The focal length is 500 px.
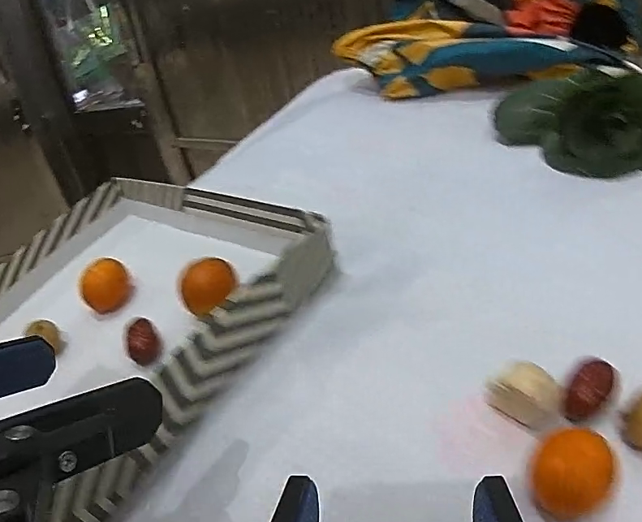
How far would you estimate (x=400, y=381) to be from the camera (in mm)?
208

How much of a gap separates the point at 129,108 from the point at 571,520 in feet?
5.304

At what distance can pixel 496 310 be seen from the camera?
22.9 cm

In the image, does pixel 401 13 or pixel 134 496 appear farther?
pixel 401 13

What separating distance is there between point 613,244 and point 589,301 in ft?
0.178

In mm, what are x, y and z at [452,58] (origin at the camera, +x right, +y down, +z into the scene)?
(117, -199, 441)

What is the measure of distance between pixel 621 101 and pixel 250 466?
0.340 meters

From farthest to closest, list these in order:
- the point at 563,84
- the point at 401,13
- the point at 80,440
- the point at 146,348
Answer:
the point at 401,13
the point at 563,84
the point at 146,348
the point at 80,440

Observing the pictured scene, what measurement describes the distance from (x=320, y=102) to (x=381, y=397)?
1.313ft

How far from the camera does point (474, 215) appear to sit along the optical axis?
0.973 ft

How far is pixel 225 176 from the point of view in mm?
422

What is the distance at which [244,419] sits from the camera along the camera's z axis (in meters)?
0.211

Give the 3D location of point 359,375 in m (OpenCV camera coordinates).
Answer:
(0.017, 0.050, 0.216)

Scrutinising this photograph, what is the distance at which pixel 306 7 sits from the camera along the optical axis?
76.5 cm

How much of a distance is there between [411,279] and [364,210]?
0.081 m

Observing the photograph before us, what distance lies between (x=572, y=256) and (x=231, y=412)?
19.4cm

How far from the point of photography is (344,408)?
0.666 feet

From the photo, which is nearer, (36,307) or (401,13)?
(36,307)

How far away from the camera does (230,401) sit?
22.0cm

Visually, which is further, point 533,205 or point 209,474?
point 533,205

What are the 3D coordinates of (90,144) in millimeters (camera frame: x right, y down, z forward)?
(-905, -493, 1797)

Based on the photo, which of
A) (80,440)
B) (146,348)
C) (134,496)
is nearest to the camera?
(80,440)

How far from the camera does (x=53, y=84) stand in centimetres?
166.3
